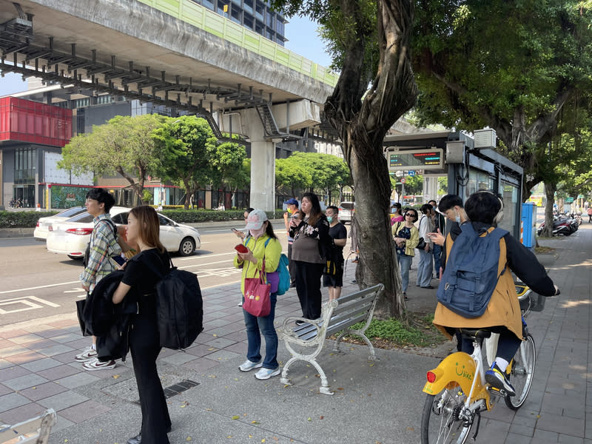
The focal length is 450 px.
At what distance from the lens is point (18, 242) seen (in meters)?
17.3

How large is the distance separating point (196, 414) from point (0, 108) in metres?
58.3

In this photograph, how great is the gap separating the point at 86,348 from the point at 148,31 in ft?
55.6

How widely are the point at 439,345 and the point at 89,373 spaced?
3.97 m

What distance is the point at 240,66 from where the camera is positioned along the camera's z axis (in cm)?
2372

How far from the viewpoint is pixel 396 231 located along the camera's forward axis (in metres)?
8.80

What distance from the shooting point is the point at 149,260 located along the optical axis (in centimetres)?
297

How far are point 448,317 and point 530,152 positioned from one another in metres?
12.4

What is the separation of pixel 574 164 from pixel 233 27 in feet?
58.7

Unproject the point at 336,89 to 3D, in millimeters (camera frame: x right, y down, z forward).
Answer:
(547, -1791, 6129)

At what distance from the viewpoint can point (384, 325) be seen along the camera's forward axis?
19.0 ft

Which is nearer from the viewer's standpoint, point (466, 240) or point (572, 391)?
point (466, 240)

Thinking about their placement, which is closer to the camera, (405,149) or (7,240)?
(405,149)

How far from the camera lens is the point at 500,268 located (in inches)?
117

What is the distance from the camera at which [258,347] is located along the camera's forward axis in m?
4.64

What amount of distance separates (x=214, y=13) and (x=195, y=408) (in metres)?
21.5

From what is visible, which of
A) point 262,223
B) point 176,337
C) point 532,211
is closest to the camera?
point 176,337

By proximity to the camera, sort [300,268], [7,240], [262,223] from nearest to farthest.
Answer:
1. [262,223]
2. [300,268]
3. [7,240]

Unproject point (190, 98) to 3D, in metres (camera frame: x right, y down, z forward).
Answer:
(-6.32, -7.38, 27.09)

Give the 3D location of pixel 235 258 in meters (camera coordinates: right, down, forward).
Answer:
(-0.59, 0.36, 4.39)

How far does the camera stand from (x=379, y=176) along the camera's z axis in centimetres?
594

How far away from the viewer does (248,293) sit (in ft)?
14.2

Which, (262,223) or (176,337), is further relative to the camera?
(262,223)
